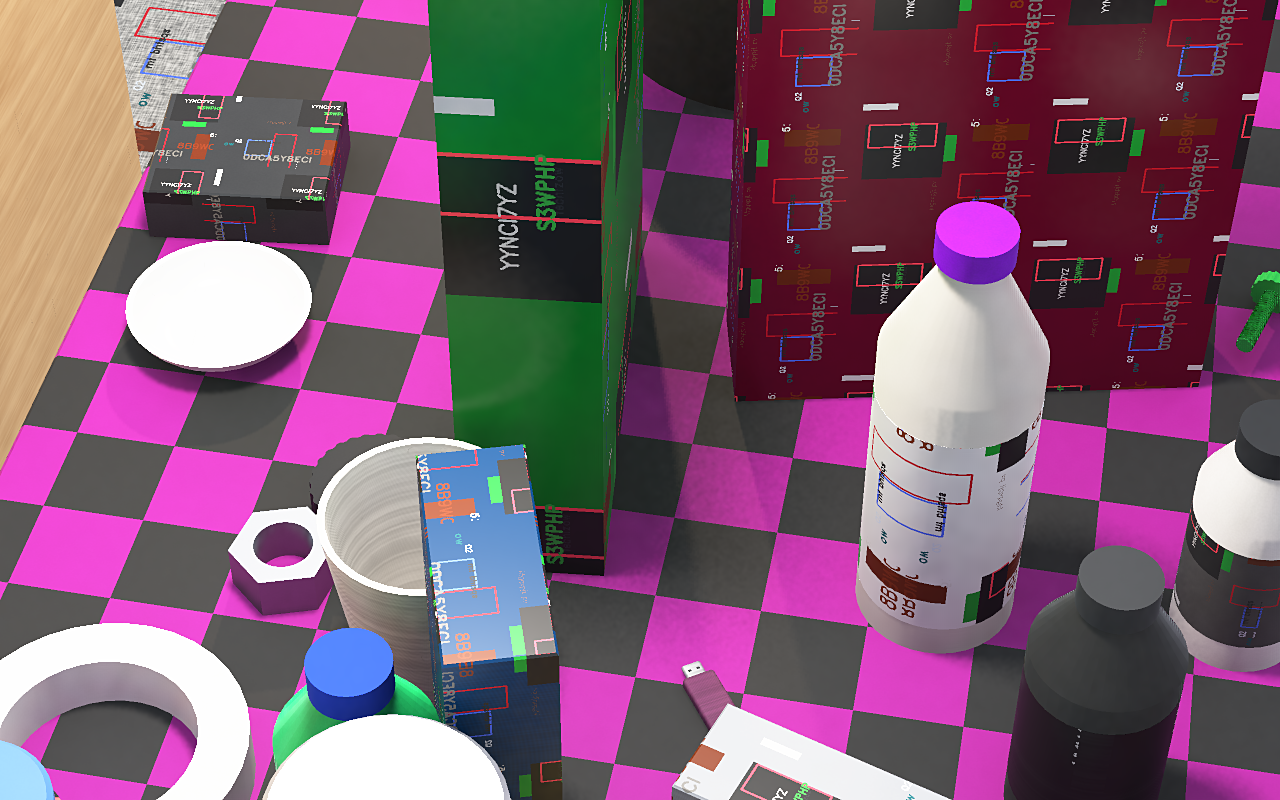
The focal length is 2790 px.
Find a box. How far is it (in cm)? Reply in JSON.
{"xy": [492, 613], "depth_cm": 90.3}
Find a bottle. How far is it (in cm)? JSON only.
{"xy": [952, 442], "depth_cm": 102.9}
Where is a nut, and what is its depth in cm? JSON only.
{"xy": [271, 544], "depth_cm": 114.3}
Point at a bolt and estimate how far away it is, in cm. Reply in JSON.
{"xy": [1262, 309], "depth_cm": 123.7}
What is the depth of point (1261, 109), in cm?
135.6
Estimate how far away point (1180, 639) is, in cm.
99.8
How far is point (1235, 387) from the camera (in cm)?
122.2
